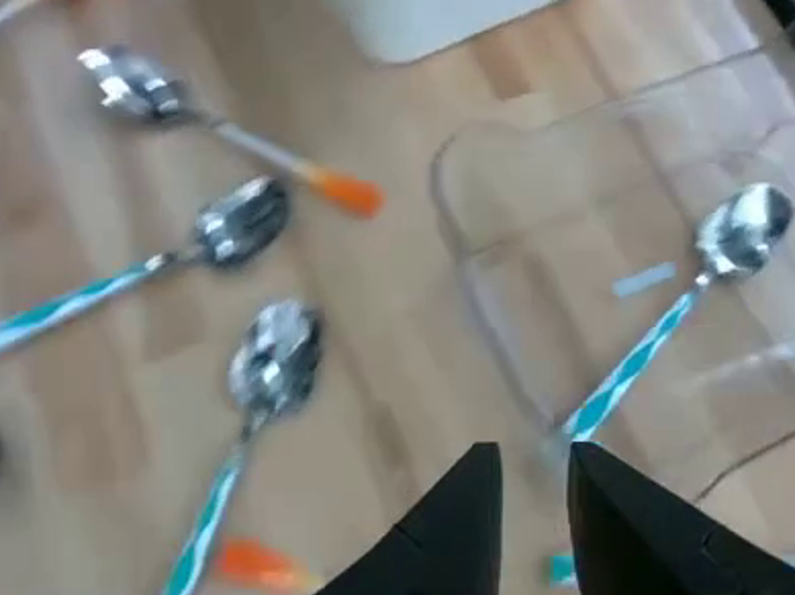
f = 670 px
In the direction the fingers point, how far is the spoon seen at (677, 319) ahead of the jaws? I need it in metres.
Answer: 0.244
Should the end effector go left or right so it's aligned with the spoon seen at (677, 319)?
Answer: right
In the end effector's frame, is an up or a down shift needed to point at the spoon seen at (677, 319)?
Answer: down
